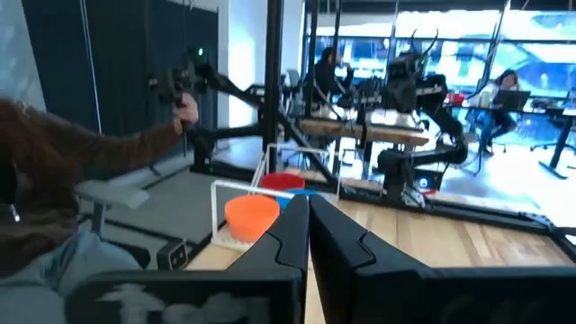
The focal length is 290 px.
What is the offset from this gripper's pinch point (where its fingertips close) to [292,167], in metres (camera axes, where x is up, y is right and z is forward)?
(-0.006, 0.013, 0.910)

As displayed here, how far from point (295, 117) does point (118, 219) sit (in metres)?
1.614

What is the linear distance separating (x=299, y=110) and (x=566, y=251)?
1804mm

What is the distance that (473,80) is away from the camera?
437.6 cm

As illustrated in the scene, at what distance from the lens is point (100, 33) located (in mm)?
2316

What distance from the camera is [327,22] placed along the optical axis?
3823 millimetres

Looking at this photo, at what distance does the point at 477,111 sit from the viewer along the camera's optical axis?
13.797 feet

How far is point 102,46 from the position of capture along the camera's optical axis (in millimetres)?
2349

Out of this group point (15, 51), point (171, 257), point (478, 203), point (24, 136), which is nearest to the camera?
point (171, 257)

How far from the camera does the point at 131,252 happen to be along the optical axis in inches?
37.79

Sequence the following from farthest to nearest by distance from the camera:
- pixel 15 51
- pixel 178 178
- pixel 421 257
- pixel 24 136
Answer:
pixel 178 178 > pixel 15 51 > pixel 24 136 > pixel 421 257

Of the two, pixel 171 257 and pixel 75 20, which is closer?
pixel 171 257

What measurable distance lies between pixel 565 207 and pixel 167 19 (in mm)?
4439

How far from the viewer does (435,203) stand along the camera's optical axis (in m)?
0.802

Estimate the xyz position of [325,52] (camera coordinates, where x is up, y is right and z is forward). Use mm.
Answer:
(1255, 456, 3394)

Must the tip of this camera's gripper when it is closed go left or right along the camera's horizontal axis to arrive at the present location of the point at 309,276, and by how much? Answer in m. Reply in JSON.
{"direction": "right", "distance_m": 0.031}

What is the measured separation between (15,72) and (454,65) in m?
5.063

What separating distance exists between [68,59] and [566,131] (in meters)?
5.726

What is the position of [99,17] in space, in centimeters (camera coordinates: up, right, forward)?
(113.1, -147.2, 228.9)

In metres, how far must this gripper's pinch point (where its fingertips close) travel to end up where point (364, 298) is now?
0.052

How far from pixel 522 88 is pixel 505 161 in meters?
1.041

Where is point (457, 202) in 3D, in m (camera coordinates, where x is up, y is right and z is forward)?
(-0.118, 0.492, 0.835)

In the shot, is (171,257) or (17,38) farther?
(17,38)

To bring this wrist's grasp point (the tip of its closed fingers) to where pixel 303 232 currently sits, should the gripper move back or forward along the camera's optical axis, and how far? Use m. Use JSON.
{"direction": "back", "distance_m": 0.034}

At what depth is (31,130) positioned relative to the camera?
0.694m

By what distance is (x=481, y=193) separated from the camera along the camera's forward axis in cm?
321.0

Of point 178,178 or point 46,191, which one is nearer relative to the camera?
point 46,191
